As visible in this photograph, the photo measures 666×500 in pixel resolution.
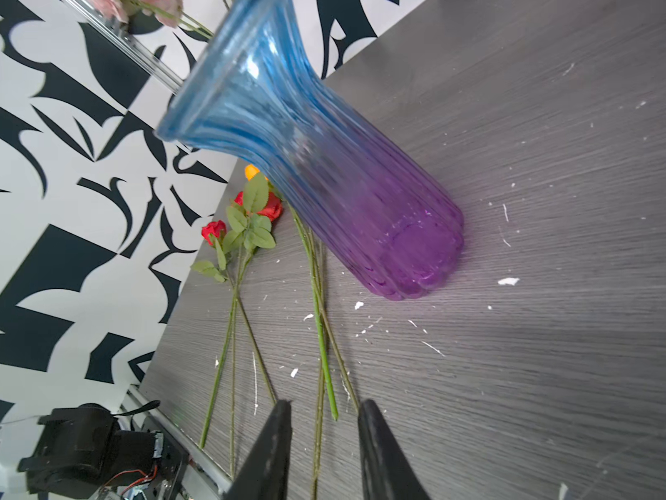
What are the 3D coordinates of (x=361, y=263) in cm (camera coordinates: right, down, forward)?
(2.1, 1.0, 21.3)

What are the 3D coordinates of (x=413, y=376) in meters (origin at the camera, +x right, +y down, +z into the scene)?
(0.064, 0.096, 0.225)

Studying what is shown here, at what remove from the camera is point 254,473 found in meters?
0.063

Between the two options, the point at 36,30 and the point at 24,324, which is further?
the point at 36,30

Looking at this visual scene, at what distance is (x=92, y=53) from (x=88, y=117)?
160mm

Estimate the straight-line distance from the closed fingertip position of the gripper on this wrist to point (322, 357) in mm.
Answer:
204

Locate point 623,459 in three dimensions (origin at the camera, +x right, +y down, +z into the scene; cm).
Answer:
(14.3, 9.6, 13.9)

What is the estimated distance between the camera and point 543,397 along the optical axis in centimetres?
16.8

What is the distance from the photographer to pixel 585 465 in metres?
0.146

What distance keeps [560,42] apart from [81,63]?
3.139 ft

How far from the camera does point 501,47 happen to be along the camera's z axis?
31.9 cm

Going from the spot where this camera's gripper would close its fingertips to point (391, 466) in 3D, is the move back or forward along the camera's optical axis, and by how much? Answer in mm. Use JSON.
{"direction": "back", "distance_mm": 28}

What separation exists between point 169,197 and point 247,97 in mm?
782

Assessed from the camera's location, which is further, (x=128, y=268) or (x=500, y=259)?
(x=128, y=268)

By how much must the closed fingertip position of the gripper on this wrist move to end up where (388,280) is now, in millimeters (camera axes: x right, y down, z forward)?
(46, -29, 127)

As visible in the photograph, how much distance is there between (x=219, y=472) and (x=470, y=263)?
0.357 metres

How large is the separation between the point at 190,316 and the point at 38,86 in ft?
1.943

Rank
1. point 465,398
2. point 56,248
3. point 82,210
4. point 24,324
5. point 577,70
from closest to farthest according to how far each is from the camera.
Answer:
1. point 465,398
2. point 577,70
3. point 24,324
4. point 56,248
5. point 82,210

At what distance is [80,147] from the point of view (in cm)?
65.7

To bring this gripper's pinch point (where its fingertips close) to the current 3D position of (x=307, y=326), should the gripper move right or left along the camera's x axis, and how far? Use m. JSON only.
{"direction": "left", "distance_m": 0.028}

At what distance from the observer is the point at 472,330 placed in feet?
0.691

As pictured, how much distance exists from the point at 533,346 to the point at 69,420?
517mm

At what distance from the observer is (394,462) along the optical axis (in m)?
0.066

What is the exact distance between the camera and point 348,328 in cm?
29.2

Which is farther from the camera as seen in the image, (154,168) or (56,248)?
(154,168)

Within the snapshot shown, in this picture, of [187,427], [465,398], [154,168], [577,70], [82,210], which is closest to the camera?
[465,398]

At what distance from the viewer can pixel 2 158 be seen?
56.1 centimetres
